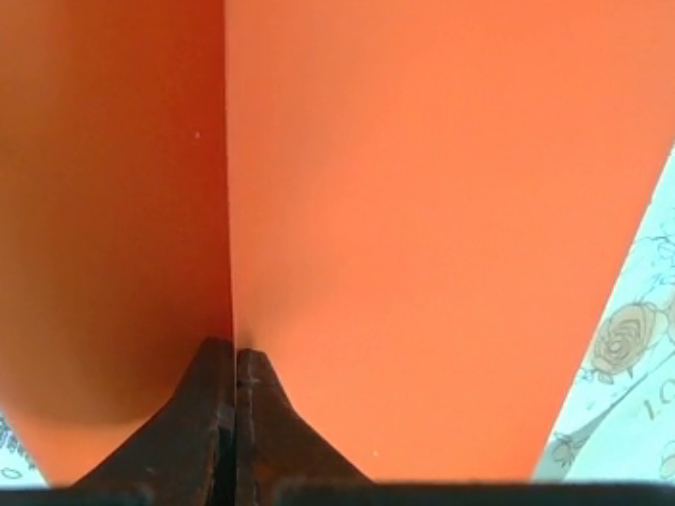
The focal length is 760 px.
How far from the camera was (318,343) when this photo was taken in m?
0.168

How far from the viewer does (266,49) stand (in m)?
0.144

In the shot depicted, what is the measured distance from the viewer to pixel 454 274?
183 mm

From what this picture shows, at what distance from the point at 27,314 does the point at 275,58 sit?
0.070 meters

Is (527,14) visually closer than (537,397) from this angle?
Yes

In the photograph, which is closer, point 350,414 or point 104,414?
point 104,414

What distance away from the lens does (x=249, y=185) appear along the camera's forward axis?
0.150 metres

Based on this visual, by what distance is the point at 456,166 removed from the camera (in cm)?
17.2

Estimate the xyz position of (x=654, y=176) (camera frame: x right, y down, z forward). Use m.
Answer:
(0.083, -0.020, 0.212)

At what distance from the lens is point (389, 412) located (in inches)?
7.47

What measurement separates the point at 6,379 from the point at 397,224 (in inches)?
3.58

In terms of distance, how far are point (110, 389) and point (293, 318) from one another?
0.042 metres

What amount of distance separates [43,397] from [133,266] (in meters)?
0.037

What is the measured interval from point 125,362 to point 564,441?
17.6cm

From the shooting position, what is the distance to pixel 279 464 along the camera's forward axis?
0.085 meters

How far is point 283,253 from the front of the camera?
0.156 m

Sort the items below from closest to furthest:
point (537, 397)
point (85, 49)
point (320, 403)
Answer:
point (85, 49) → point (320, 403) → point (537, 397)

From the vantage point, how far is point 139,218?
143 millimetres

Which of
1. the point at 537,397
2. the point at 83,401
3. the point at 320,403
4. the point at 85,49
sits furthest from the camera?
the point at 537,397

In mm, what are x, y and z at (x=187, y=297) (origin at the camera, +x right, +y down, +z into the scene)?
(-31, 9, 151)

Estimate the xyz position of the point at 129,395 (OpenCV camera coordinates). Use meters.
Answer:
(-0.044, 0.030, 0.154)

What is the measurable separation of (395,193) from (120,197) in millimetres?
59

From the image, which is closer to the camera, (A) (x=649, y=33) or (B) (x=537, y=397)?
(A) (x=649, y=33)
